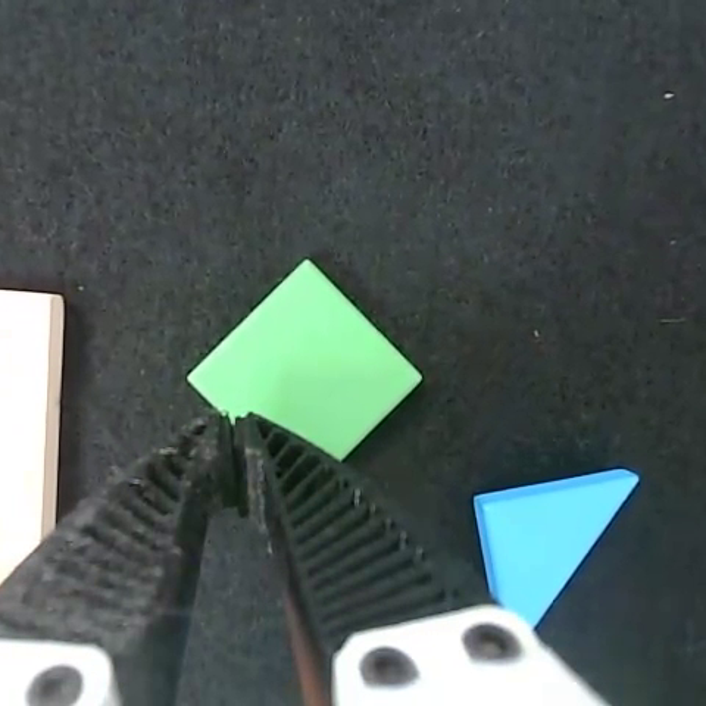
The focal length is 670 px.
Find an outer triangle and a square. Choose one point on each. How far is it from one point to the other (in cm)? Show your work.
Outer triangle: at (555, 531), depth ≈ 14.2 cm
Square: at (305, 358), depth ≈ 13.8 cm
Gap across the image ≈ 6.4 cm
Depth gap = 14.2 − 13.8 = 0.4 cm
Straight-line distance = √(gap across the image² + depth gap²) = √(6.4² + 0.4²) = 6.4 cm
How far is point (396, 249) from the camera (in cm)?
14.7
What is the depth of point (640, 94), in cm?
14.6
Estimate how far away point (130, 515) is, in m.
0.10
